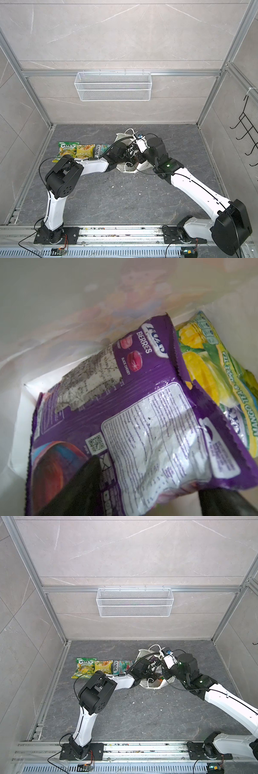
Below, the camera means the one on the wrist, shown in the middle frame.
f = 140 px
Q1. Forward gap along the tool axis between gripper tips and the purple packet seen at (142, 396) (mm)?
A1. 21 mm

